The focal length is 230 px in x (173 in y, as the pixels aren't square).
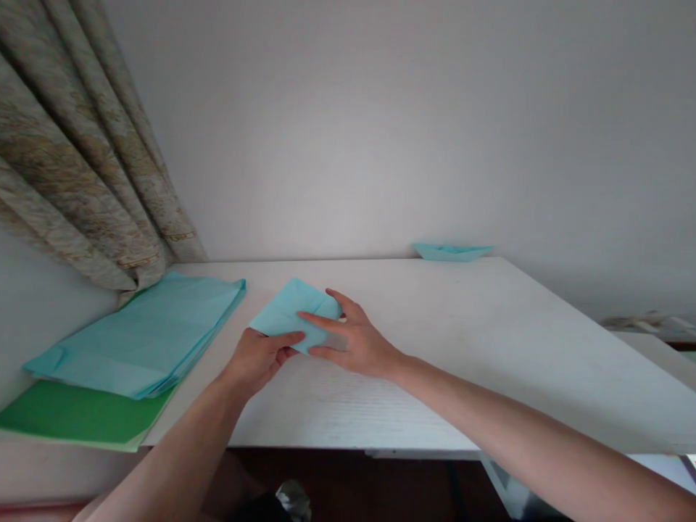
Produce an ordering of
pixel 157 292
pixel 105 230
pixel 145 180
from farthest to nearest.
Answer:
pixel 157 292 → pixel 145 180 → pixel 105 230

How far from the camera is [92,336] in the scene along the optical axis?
0.337 meters

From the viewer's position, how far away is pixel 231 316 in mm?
424

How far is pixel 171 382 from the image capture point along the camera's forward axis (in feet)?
0.967

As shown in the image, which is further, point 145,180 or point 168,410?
point 145,180

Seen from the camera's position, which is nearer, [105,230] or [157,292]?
[105,230]

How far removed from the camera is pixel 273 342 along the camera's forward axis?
0.284 m

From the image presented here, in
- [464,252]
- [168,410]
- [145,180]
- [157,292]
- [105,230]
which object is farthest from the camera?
[464,252]

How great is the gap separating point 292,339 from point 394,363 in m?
0.133

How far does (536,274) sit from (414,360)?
0.643 metres

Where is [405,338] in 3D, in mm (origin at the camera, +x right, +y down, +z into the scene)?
(91, 171, 403)

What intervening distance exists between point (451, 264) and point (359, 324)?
0.386 meters

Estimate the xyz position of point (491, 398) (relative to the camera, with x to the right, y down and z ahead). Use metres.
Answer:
(0.154, 0.200, 0.283)

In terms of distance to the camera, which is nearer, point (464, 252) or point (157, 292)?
point (157, 292)

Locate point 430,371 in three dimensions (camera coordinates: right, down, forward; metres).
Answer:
(0.094, 0.172, 0.291)

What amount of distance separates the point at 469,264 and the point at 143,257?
2.373ft

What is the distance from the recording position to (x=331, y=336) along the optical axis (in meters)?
0.333

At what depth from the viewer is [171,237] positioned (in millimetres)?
481

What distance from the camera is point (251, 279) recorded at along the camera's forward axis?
51.8cm

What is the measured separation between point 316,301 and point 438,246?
432 mm

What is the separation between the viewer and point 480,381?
1.138 feet

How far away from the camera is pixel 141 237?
34.6cm

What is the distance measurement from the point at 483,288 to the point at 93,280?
730 millimetres
